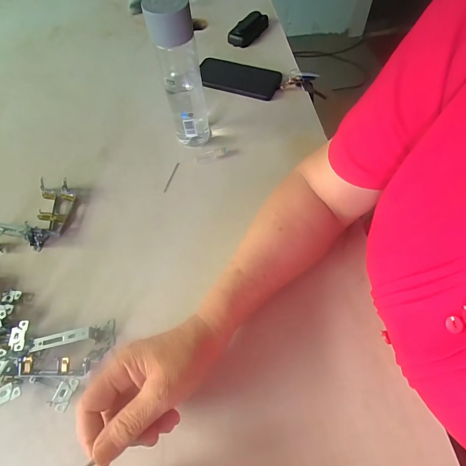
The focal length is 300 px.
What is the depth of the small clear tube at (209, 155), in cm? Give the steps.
Opposite edges: (195, 159), (228, 150)
Physical size ≈ 5.5 cm
Size in the image = √((228 - 195)² + (159 - 150)²) = 34 px
Distance = focal length · physical size / size in the image = 300 · 5.5 / 34 = 48.5 cm
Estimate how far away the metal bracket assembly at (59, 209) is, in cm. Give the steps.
Opposite edges: (62, 180), (62, 233)
Physical size ≈ 7.9 cm
Size in the image = 233 - 180 = 53 px
Distance = focal length · physical size / size in the image = 300 · 7.9 / 53 = 44.7 cm
